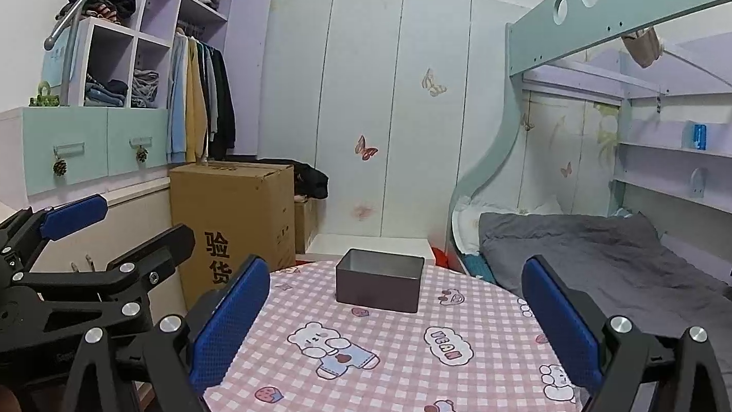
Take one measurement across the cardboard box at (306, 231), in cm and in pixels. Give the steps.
Real size: about 26.9 cm
Opposite edges: (306, 196), (306, 252)
Size in pixels = 252 - 196 = 56 px
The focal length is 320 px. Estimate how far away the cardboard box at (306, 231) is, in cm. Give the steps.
Depth = focal length * real size / size in pixels = 320 * 26.9 / 56 = 153.7 cm
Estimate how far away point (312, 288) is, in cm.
54.6
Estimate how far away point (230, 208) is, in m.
1.009
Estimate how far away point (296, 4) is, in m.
1.607
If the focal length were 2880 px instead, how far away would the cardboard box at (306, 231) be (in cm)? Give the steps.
Depth = focal length * real size / size in pixels = 2880 * 26.9 / 56 = 1383.4 cm
